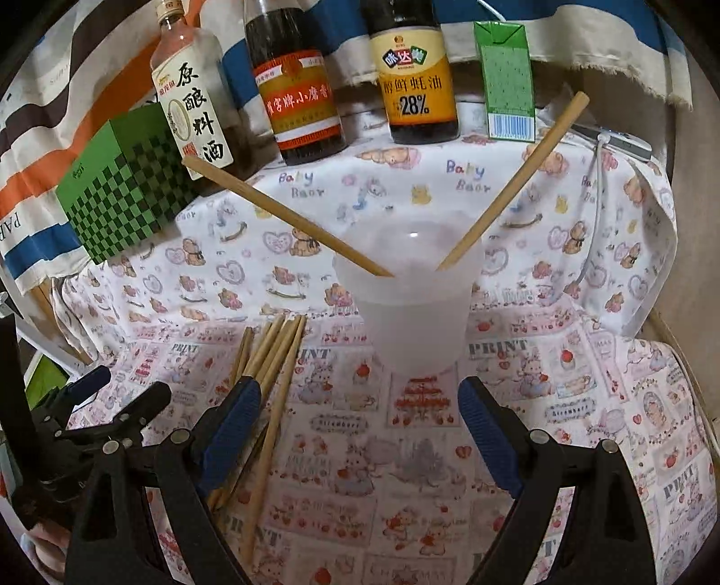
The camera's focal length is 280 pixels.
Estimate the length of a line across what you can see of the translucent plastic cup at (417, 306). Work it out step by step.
True size ~ 13.0 cm
Opposite edges: (398, 213), (432, 373)
Size in the image = sqrt((432 - 398)**2 + (373 - 213)**2) = 164 px
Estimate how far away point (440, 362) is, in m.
0.20
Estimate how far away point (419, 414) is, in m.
0.18
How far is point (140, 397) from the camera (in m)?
0.13
